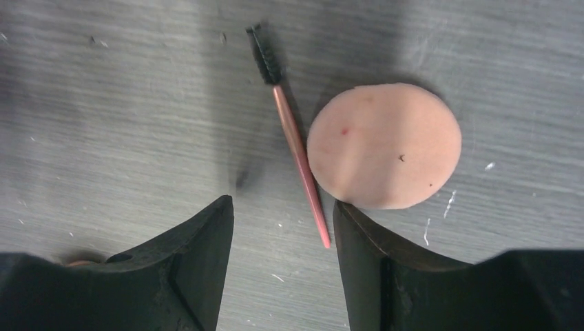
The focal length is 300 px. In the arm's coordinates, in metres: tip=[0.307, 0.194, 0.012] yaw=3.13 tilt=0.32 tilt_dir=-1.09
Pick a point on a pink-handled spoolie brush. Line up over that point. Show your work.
Pink-handled spoolie brush: at (264, 55)
Where the gripper would land: (283, 199)
Gap right in the image ~ -0.005 m
Gap up in the image ~ 0.072 m
Image right, in the arm's axes = (cos(yaw), sin(yaw)) = (cos(3.13), sin(3.13)) = (-1.000, 0.012)
Image up, in the arm's axes = (-sin(yaw), cos(yaw)) = (-0.012, -1.000)
Move = gap right * image right + gap up * image up = -0.005 * (-1.000, 0.012) + 0.072 * (-0.012, -1.000) = (0.004, -0.072) m
Target = tip + move = (0.307, 0.194) + (0.004, -0.072) = (0.311, 0.122) m
Distance to move = sqrt(0.004**2 + (-0.072)**2) = 0.072 m
Lined up to begin with (within 0.02 m)? 0.072 >= 0.02, so no
